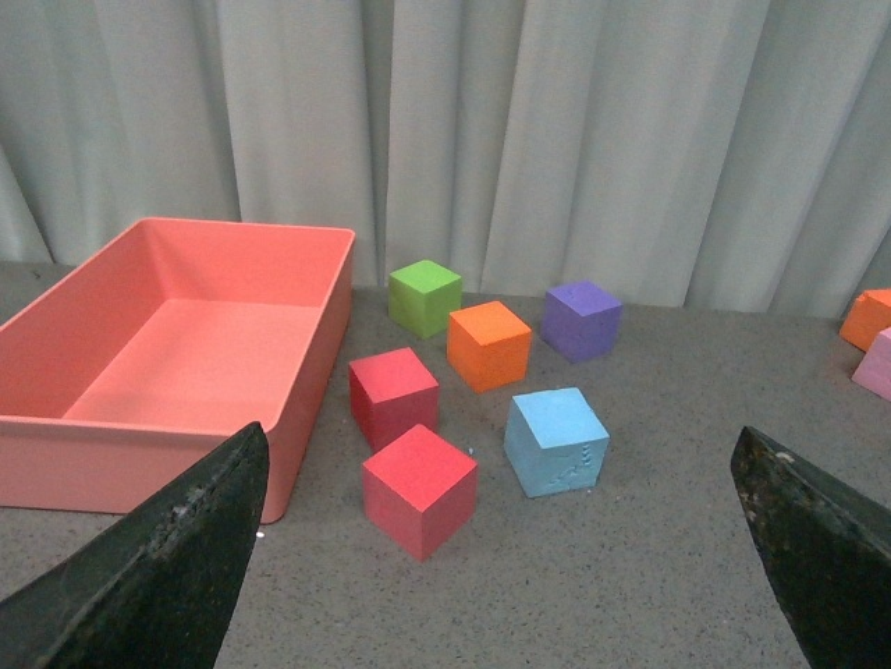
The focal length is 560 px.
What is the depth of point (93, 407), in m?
0.506
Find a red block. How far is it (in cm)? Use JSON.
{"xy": [419, 484], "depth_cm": 37.9}
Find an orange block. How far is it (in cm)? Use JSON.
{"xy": [490, 342], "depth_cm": 52.6}
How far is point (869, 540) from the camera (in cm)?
7.1
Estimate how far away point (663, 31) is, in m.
0.551
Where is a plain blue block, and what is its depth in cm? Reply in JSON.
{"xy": [554, 435], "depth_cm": 42.5}
